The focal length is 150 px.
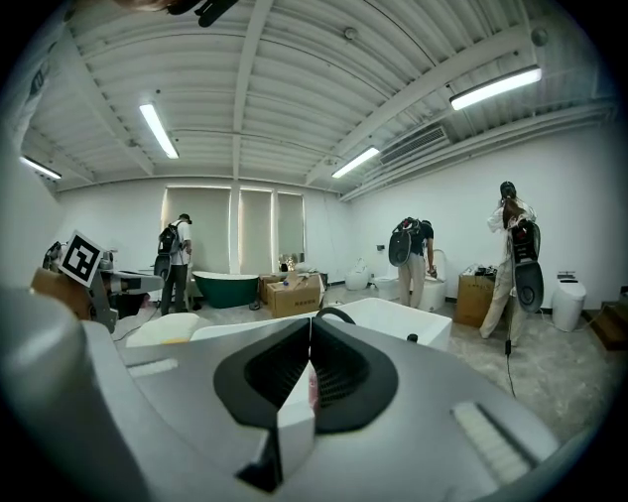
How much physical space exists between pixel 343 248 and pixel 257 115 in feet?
11.15

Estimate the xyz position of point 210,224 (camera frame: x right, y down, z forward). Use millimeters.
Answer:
(-2145, -532, 2727)

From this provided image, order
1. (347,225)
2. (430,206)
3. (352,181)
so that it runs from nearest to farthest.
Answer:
(430,206) → (352,181) → (347,225)

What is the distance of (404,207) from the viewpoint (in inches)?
105.84

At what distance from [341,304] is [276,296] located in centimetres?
116.2

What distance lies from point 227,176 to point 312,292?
2.72 metres

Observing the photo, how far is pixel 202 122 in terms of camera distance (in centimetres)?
128.8

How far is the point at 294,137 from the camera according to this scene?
76.27 inches

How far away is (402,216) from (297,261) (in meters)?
2.52

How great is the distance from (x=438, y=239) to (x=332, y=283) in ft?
8.42

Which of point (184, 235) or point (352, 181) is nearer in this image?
point (184, 235)

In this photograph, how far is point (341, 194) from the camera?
3.91 metres

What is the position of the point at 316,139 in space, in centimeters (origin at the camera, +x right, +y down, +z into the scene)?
(4.8, -175.5, 201.8)

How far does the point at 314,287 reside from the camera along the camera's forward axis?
2.19 meters

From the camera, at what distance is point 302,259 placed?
3602mm

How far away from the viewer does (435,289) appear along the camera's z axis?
180.4 cm

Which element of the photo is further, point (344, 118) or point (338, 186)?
point (338, 186)

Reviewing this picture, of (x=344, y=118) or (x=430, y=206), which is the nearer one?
(x=344, y=118)

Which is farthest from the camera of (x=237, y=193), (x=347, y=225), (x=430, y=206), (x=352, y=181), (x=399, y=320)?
(x=347, y=225)

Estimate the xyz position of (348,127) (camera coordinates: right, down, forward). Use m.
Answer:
(0.505, -1.779, 1.751)

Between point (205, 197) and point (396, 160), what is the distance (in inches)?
147.76

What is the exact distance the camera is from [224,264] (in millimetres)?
2874

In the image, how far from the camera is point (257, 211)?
3.15m
